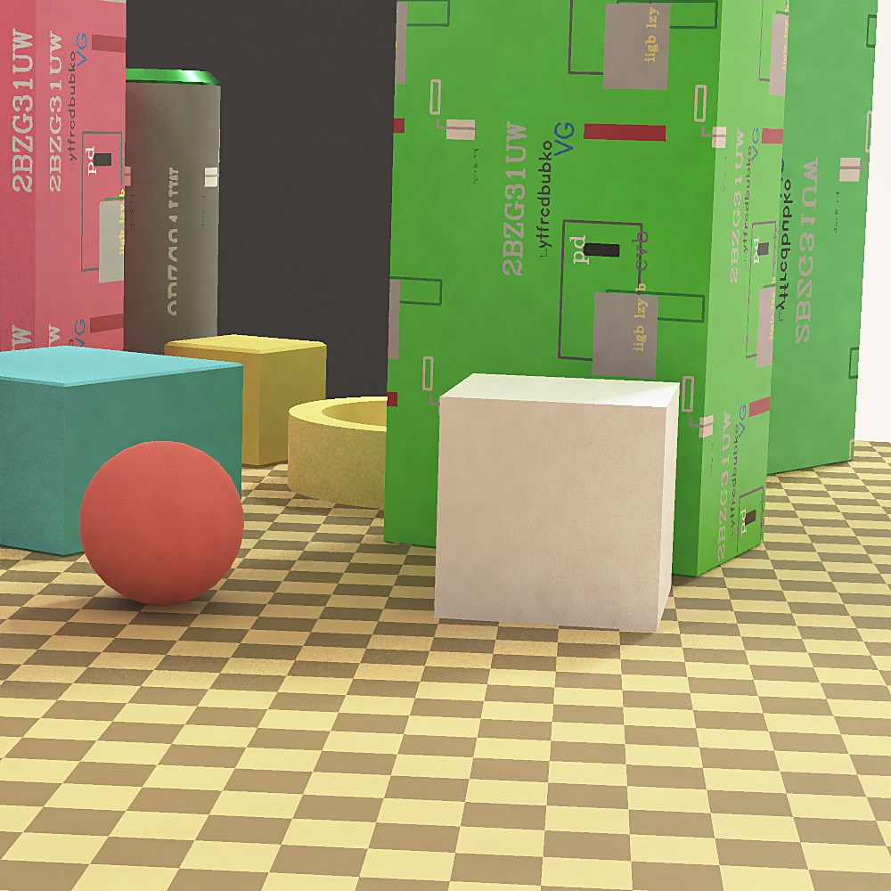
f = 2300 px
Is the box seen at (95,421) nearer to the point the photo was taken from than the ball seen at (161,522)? no
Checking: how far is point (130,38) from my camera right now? From where the picture was taken, point (130,38) is about 122.5cm away.
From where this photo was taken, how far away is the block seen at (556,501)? Looking through the camera, the block seen at (556,501) is about 54.6cm away.
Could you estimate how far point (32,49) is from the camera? The distance from the camera to point (32,49) comes out to 71.5cm.
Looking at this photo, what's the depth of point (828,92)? The distance between the lens and point (828,92) is 79.8cm.
